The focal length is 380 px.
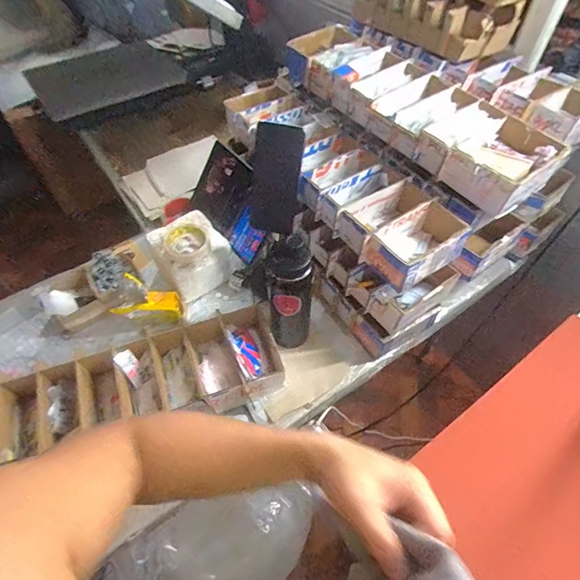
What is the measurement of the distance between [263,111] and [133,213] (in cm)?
50.2

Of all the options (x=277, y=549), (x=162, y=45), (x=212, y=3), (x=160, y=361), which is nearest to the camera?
(x=160, y=361)

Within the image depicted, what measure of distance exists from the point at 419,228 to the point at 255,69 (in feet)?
4.644

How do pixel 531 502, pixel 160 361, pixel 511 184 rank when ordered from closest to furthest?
pixel 531 502, pixel 511 184, pixel 160 361

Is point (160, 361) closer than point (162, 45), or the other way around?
point (160, 361)

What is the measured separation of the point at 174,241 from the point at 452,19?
74.1 cm

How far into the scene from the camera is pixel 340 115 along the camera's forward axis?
0.860 meters

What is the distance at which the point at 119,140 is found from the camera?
1.566 meters

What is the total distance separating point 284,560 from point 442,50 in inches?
45.18

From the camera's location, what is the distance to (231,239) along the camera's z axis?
0.831m

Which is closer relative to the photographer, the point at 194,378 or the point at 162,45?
the point at 194,378

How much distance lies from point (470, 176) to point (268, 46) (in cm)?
147.6

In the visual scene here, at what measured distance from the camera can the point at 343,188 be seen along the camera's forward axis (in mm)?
750

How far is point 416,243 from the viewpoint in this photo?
0.725 meters

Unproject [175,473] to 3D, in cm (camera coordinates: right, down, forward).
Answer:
(-11.3, 18.0, 37.2)

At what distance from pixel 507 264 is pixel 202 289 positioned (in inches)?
28.81

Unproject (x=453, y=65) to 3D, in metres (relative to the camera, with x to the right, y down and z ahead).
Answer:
(0.359, -0.493, 0.835)

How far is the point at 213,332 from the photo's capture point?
2.494 ft

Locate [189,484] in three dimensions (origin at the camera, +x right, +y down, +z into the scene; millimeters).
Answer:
(-101, 193, 378)

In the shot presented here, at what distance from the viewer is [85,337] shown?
0.817m

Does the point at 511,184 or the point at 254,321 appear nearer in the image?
the point at 511,184

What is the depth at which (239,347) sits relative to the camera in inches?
28.08

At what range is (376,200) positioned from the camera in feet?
2.399
